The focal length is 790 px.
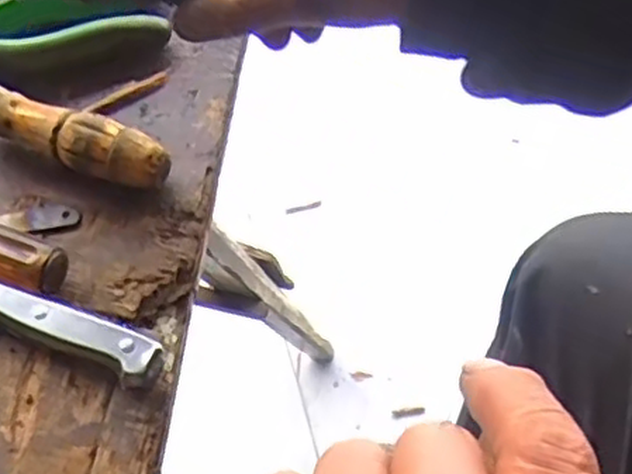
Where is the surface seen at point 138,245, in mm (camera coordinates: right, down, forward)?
(-89, 4, 391)

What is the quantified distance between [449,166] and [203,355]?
0.41m

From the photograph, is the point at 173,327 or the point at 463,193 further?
the point at 463,193

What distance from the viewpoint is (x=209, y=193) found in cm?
40.7

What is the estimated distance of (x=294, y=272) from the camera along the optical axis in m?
1.21

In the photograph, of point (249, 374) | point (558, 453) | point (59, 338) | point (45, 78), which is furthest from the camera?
point (249, 374)

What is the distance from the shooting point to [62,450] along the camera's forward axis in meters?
0.33

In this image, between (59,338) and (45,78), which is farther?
(45,78)

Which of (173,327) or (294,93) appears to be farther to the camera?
(294,93)

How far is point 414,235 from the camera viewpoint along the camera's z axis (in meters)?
1.15

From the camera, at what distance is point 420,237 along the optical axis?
115.1 cm

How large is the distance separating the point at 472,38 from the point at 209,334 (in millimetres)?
745

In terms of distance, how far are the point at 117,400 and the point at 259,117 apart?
75.1 centimetres

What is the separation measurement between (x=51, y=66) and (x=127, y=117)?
51mm

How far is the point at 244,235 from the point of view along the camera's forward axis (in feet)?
3.85

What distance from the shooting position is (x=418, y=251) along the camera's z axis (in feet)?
3.80

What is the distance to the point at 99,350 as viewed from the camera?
0.34m

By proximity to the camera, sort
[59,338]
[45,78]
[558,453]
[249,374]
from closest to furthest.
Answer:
1. [558,453]
2. [59,338]
3. [45,78]
4. [249,374]

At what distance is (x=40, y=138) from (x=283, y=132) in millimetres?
697

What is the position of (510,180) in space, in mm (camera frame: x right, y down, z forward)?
(250, -72, 1054)

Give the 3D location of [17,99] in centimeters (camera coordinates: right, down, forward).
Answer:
(-15.3, -7.1, 39.8)

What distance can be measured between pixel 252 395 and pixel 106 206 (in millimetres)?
618

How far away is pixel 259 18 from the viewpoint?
0.32 m
